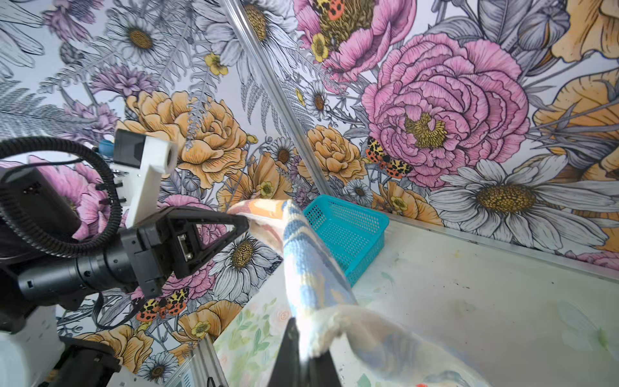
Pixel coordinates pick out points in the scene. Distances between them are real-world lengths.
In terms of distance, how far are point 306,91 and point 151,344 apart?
0.923 metres

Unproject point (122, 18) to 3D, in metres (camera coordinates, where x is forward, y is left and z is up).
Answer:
(0.537, 0.447, 0.431)

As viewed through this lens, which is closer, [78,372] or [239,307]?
[78,372]

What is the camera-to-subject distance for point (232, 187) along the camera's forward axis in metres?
0.773

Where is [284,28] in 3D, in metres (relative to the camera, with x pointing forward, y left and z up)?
(0.609, 0.054, 0.461)

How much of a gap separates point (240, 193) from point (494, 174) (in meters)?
0.725

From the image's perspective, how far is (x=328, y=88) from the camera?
2.110 feet

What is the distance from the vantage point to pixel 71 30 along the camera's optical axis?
0.492 meters

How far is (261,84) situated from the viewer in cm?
76.9

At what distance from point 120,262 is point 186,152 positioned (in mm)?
535

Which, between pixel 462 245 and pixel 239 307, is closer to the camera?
pixel 462 245

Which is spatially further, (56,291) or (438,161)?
(438,161)

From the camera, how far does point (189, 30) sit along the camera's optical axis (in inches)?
24.39

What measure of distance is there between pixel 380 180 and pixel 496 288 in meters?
0.402

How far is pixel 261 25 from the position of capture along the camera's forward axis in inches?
25.96

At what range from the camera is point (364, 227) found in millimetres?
767

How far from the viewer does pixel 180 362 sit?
77.4 centimetres

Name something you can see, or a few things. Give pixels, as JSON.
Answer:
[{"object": "teal mesh basket", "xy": [345, 231]}]
